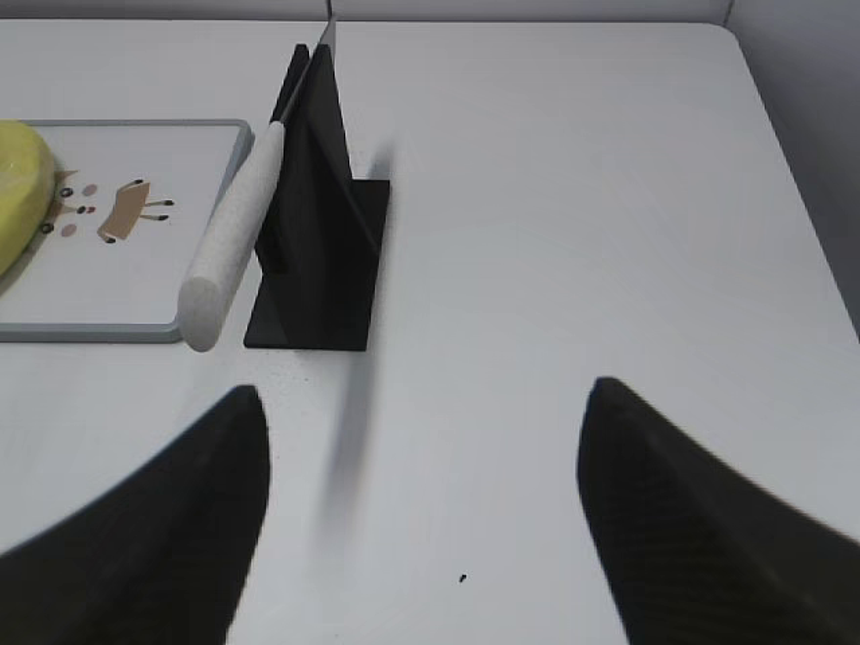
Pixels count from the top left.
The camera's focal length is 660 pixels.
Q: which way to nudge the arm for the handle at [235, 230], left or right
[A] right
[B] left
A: [B]
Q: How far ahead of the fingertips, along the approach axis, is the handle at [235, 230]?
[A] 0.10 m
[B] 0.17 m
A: [B]
